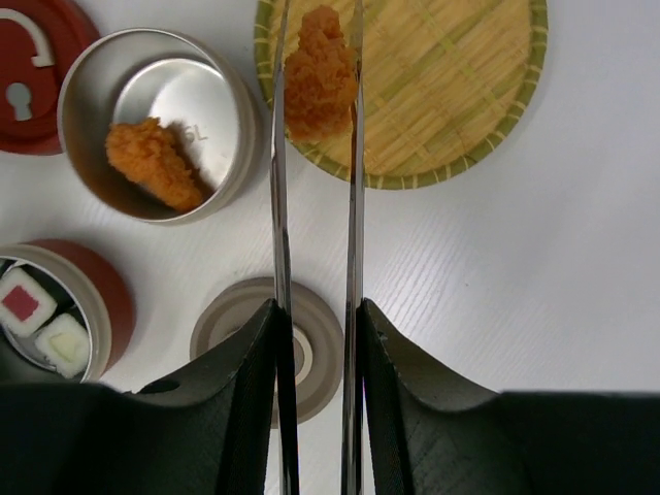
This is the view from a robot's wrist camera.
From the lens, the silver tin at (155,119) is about 25.9 cm away.
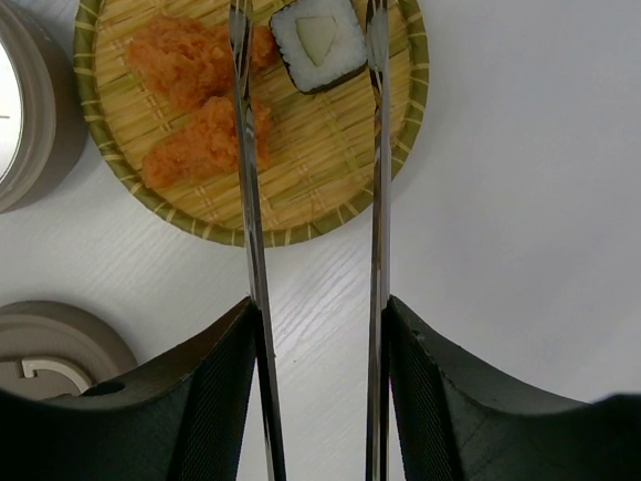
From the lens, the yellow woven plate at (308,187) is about 24.1 cm away.
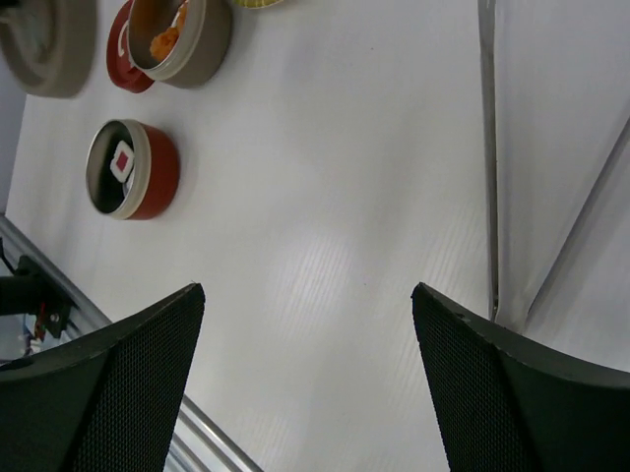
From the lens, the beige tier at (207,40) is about 38.1 cm away.
